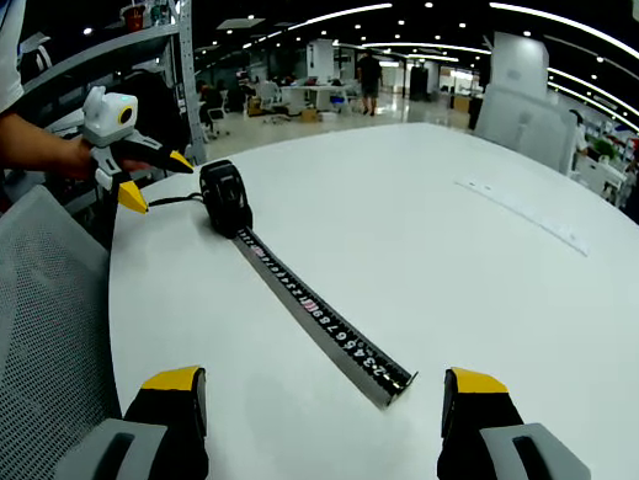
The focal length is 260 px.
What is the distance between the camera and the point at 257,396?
0.152 m
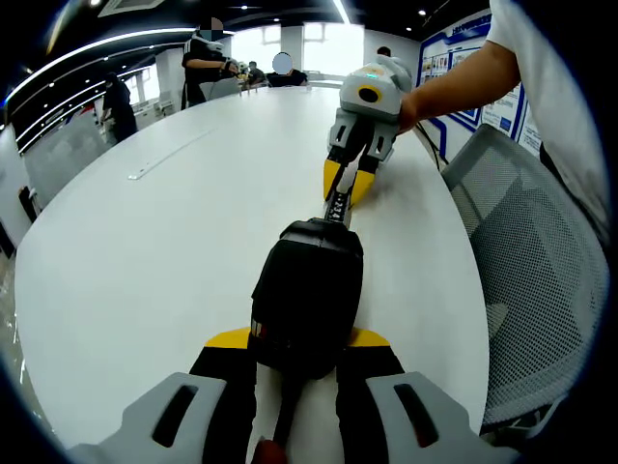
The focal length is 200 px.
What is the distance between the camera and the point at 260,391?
0.103 m
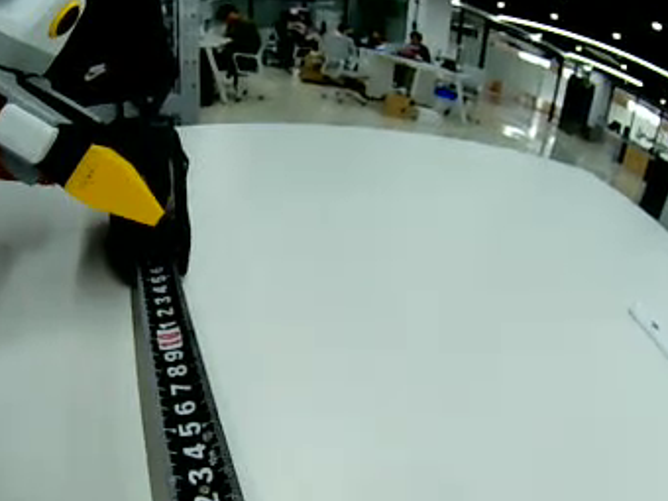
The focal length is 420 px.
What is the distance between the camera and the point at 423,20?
5.237 m
